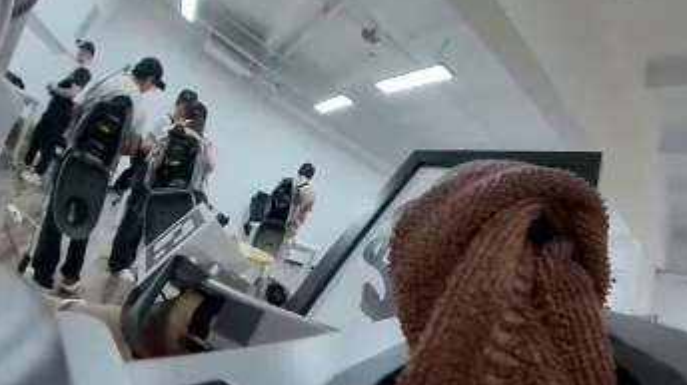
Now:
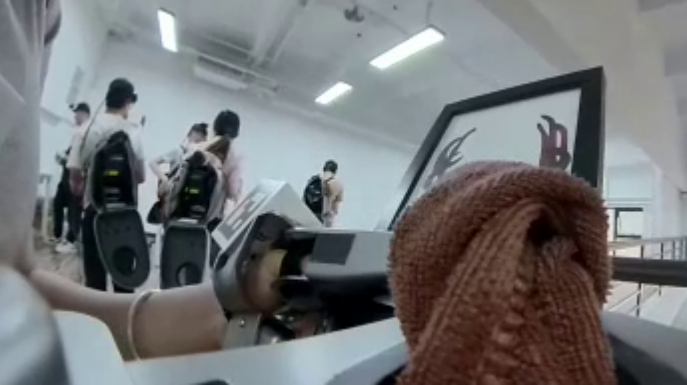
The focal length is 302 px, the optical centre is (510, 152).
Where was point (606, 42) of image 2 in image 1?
[606, 112]
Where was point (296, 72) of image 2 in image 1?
[302, 75]
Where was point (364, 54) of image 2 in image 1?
[372, 74]
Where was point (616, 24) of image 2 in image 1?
[619, 97]
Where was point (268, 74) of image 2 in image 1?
[275, 69]
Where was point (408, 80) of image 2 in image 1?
[408, 109]
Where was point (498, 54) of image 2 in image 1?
[500, 103]
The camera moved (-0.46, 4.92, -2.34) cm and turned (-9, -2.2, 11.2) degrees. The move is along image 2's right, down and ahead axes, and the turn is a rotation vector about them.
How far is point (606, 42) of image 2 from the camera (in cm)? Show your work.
Same point in image 1: (606, 112)
Lens distortion: small
Without the rotation = (606, 112) rotated by (9, 2.2, -11.2) degrees = (608, 41)
Shift in x = 608 - 606 = 2 px, too small to triangulate
Estimated depth ≈ 241.2 cm
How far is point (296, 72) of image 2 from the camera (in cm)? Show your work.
Same point in image 1: (302, 75)
Lens distortion: too large to triangulate
Estimated depth ≈ 536.5 cm
